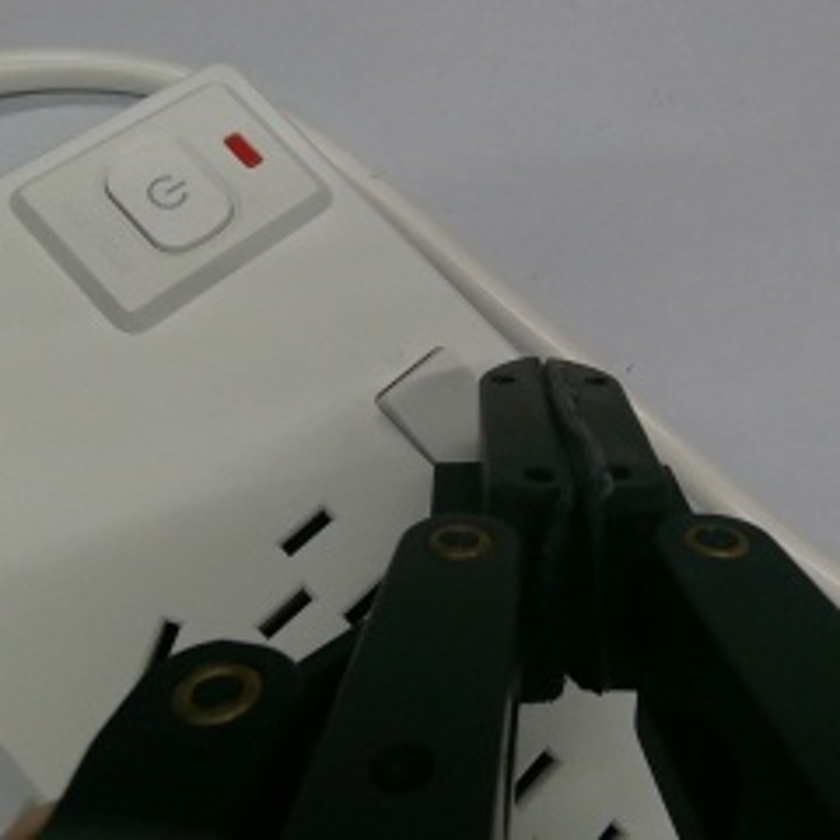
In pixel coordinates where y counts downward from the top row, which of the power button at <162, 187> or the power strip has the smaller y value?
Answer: The power button.
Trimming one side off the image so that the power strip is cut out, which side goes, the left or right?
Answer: Left.
